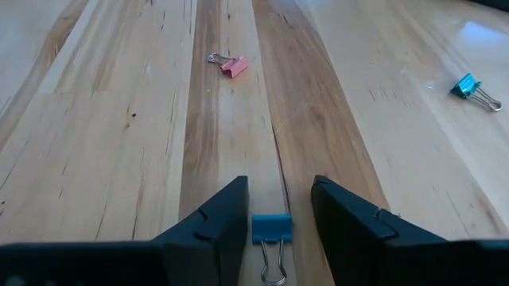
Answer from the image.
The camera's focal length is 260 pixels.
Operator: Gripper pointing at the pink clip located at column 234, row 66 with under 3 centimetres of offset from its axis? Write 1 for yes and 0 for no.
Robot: 0
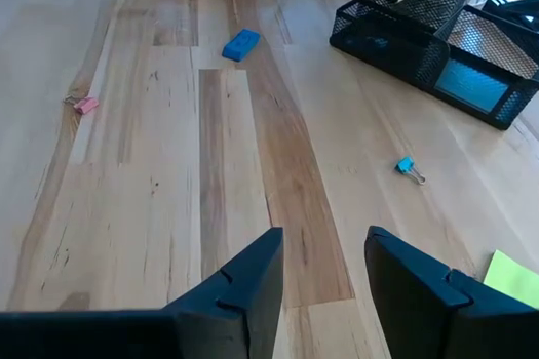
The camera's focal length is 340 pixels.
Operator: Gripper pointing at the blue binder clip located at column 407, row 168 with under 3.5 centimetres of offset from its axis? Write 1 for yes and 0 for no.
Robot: 0
